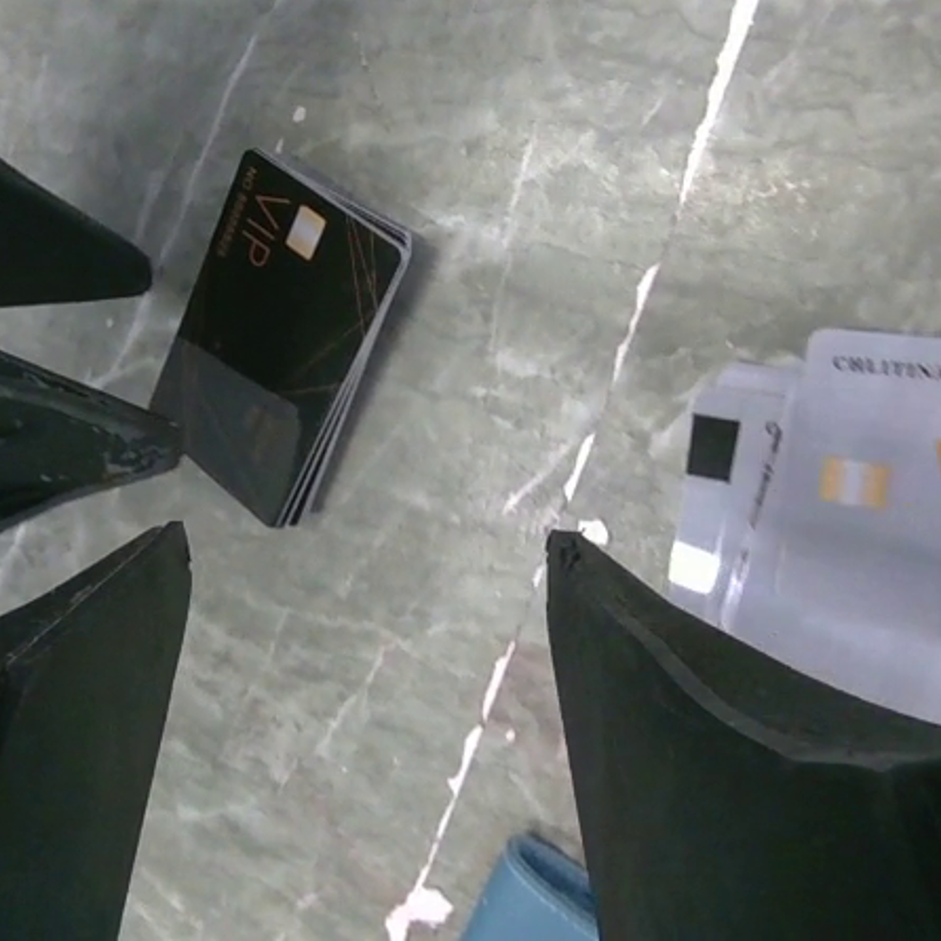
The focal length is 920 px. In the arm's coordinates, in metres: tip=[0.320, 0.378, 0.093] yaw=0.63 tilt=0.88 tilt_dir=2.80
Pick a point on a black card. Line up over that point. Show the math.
Black card: at (309, 256)
Spot straight below the gripper: (564, 461)
Gap right in the image: about -0.062 m
Gap up in the image: about 0.047 m
Image right, in the arm's axes = (cos(yaw), sin(yaw)) = (cos(0.63), sin(0.63)) = (0.808, 0.589)
Image up, in the arm's axes = (-sin(yaw), cos(yaw)) = (-0.589, 0.808)
Move = gap right * image right + gap up * image up = -0.062 * (0.808, 0.589) + 0.047 * (-0.589, 0.808) = (-0.078, 0.001) m
New position = tip + move = (0.320, 0.378) + (-0.078, 0.001) = (0.242, 0.379) m
Length of the move = sqrt((-0.078)^2 + 0.001^2) = 0.078 m
Lined up before moving (within 0.02 m)? 0.078 >= 0.02, so no
